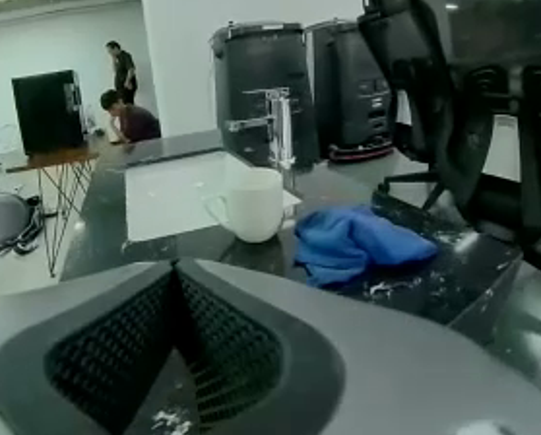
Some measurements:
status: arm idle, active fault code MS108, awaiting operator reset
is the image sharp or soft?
It's soft, with fine detail blurred.
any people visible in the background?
Yes, there are two people at the back left.
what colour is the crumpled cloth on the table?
The cloth is blue.
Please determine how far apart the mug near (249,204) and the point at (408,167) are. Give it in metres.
2.02
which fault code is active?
The active fault code is MS108.
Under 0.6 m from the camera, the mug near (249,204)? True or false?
true
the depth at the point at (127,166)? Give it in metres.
0.74
